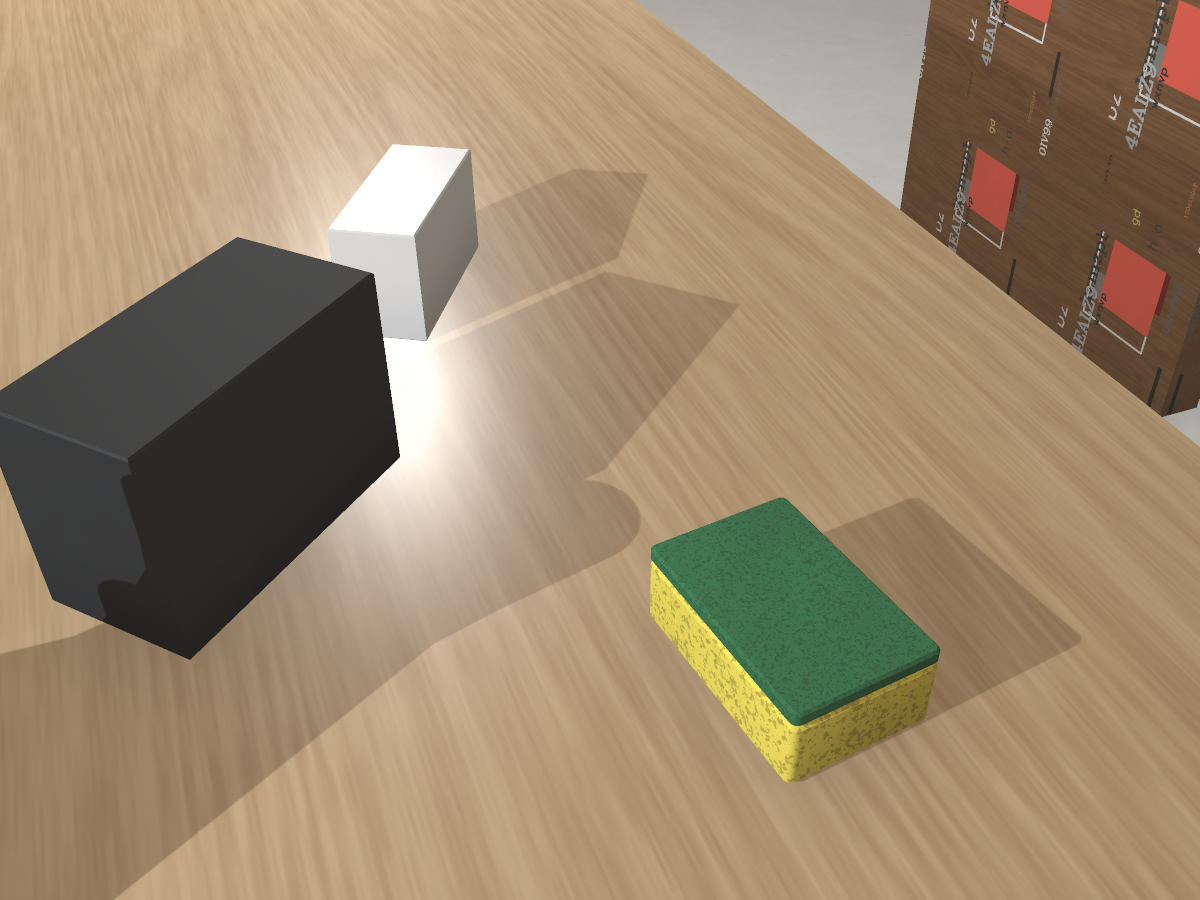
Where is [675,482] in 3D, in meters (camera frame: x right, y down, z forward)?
(0.031, 0.013, 0.516)

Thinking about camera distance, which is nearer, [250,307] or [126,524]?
[126,524]

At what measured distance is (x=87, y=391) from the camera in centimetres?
41.6

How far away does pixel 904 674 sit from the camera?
1.282 ft

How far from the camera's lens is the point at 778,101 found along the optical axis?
2.65 metres

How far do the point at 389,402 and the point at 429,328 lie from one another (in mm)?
102

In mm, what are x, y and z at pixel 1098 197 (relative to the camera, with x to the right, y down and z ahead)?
(699, -354, 1747)

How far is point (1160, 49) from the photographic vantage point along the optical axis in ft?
5.18

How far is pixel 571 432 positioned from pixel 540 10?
1.820 ft

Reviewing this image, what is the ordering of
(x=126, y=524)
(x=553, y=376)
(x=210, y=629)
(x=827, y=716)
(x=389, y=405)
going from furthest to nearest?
(x=553, y=376), (x=389, y=405), (x=210, y=629), (x=126, y=524), (x=827, y=716)

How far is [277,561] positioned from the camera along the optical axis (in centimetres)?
47.2

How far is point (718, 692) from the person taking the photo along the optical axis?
1.376 feet

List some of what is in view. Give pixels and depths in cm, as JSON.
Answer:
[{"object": "sponge", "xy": [791, 637], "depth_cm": 39.9}]

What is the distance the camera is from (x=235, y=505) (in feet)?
1.44

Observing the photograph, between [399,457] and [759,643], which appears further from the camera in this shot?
[399,457]

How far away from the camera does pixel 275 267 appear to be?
480 mm

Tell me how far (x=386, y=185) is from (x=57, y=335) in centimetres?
17.8

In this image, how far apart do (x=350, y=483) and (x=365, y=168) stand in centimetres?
31.9
